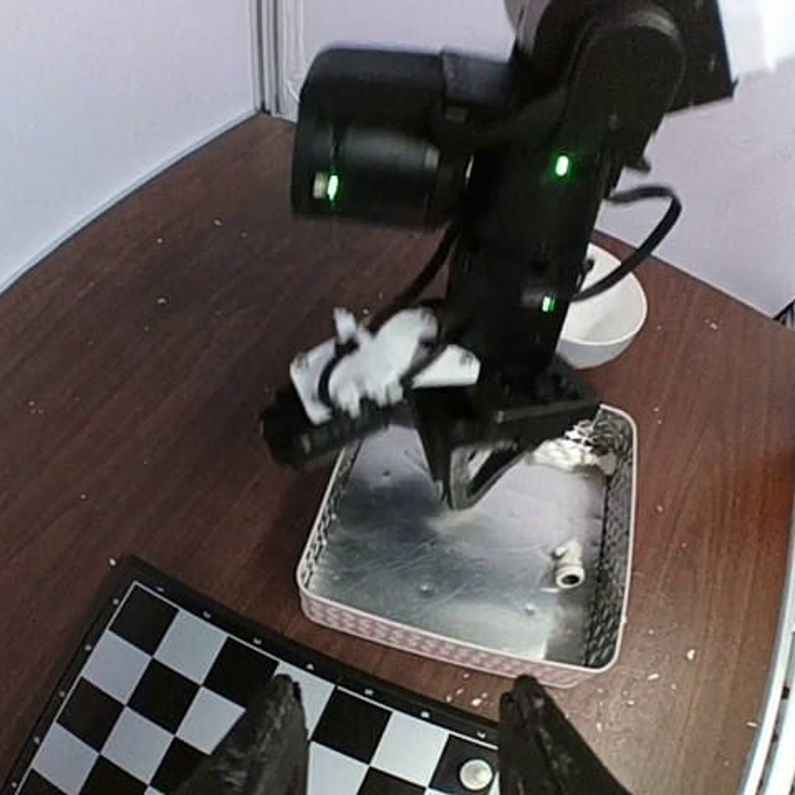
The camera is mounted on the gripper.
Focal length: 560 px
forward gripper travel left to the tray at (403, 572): 19 cm.
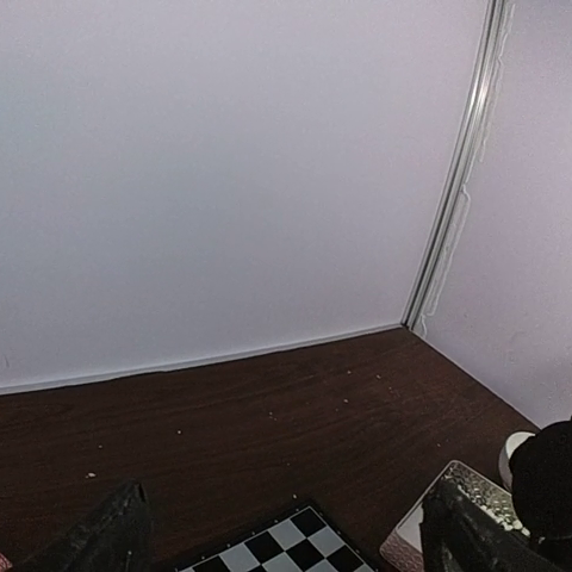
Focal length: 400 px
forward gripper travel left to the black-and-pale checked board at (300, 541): 18 cm.
